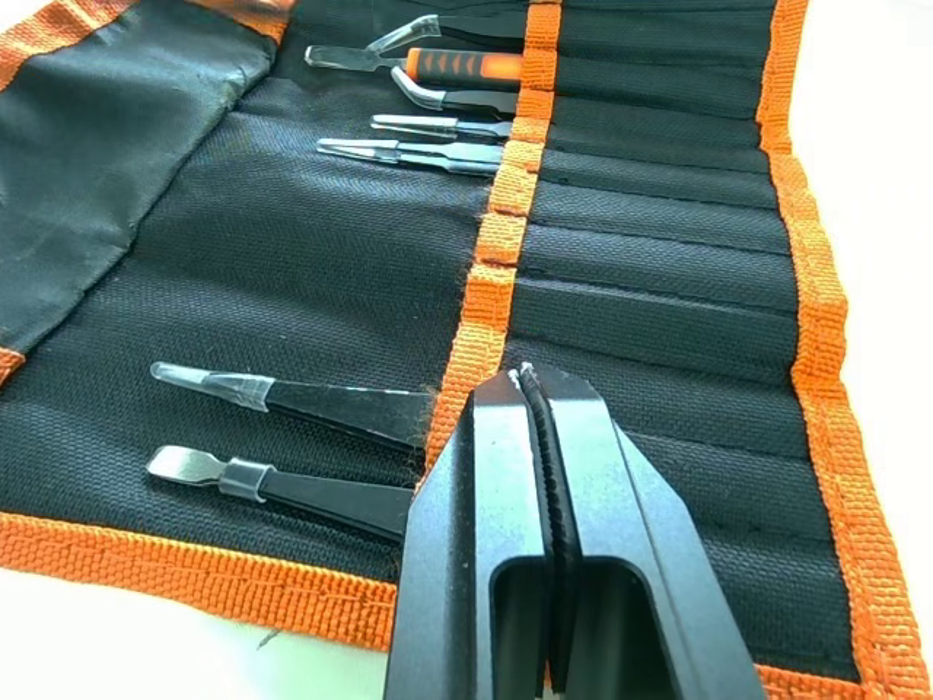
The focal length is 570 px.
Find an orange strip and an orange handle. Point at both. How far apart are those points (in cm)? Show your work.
Orange strip: pixel (885, 640), depth ≈ 8.1 cm
Orange handle: pixel (452, 69), depth ≈ 16.4 cm
Offset across the image ≈ 13.8 cm
Depth offset = 16.4 - 8.1 = 8.3 cm
Distance = √(offset across the image² + depth offset²) = √(13.8² + 8.3²) = 16.1 cm
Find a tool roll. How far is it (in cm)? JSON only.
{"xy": [639, 251], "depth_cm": 12.8}
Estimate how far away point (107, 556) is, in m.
0.091
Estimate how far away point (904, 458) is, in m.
0.096
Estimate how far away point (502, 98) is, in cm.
15.8
